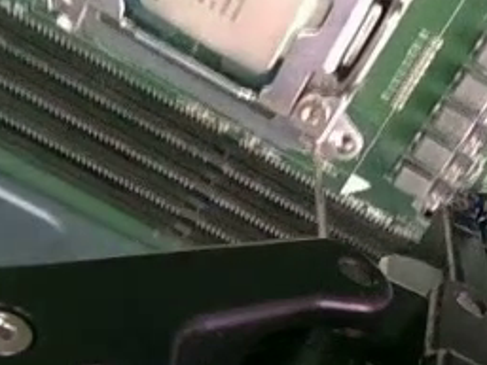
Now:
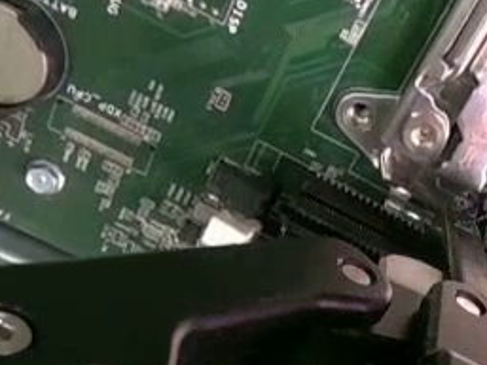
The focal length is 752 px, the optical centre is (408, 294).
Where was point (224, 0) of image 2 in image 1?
out of view
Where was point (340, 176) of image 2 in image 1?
[25, 13]
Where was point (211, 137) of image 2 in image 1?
out of view
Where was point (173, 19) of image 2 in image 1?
out of view
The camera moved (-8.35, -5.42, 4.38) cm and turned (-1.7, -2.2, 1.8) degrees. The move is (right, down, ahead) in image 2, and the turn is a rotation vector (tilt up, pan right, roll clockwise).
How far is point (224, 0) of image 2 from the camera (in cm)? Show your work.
Same point in image 1: out of view, so can't triangulate
Depth by eye ≈ 14.0 cm
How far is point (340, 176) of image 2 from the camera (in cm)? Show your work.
Same point in image 1: (25, 13)
Lens distortion: too large to triangulate
Depth by eye ≈ 15.8 cm
